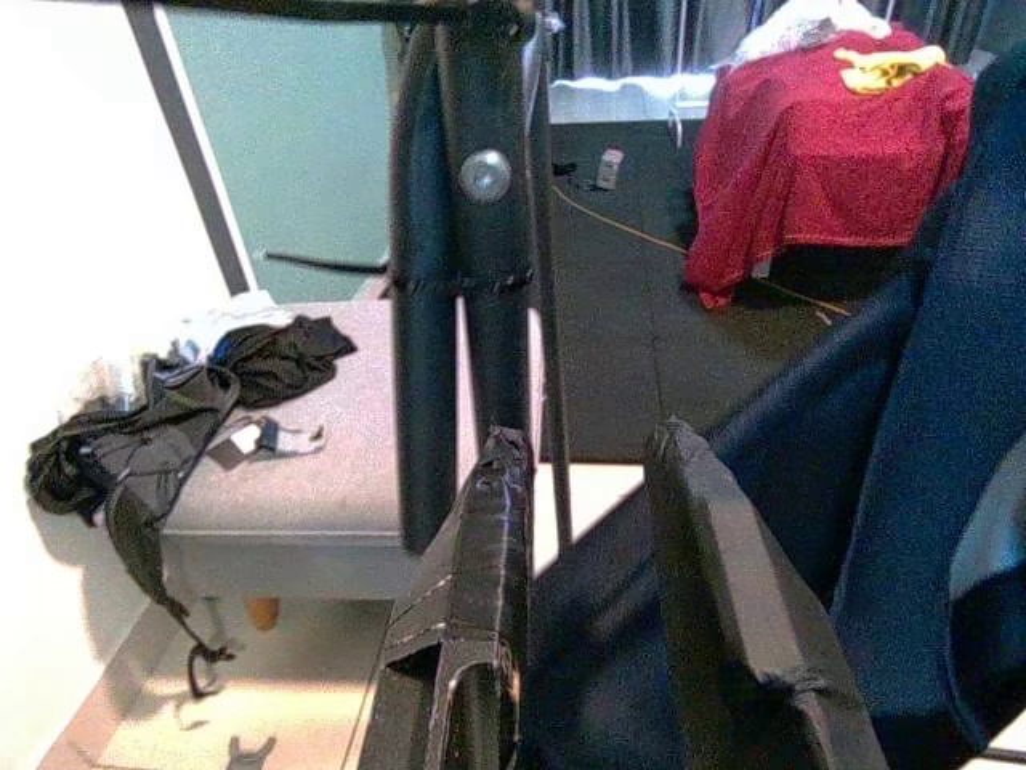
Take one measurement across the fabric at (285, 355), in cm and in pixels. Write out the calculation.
Real size: about 16.2 cm
Edge pixels: (236, 374), (341, 334)
Size in the image = sqrt((341 - 236)^2 + (374 - 334)^2) = 112 px
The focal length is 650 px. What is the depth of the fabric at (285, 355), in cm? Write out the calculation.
Distance from the camera = focal length * real size / size in the image = 650 * 16.2 / 112 = 94.0 cm
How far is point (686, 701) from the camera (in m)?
0.075
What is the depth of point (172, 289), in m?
1.015
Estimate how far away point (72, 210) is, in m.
0.833
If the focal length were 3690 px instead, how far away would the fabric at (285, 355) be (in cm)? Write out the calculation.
Distance from the camera = focal length * real size / size in the image = 3690 * 16.2 / 112 = 533.7 cm
